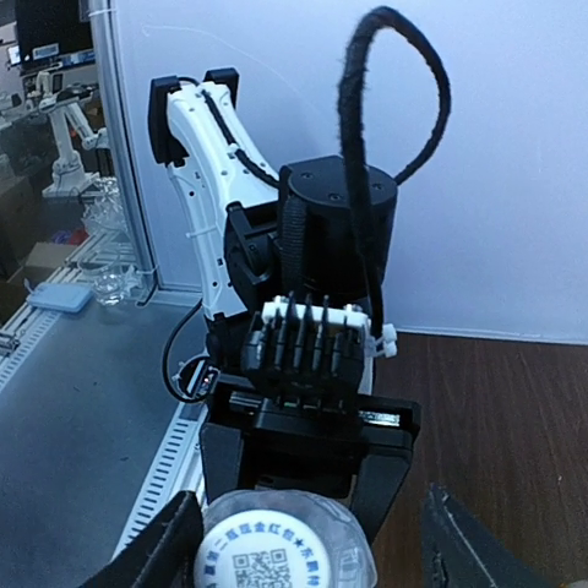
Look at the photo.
Input: My fingers vs the white cap at (267,548): how far apart, left to right, in cm? Format: JSON Positive means left.
Output: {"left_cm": 1}
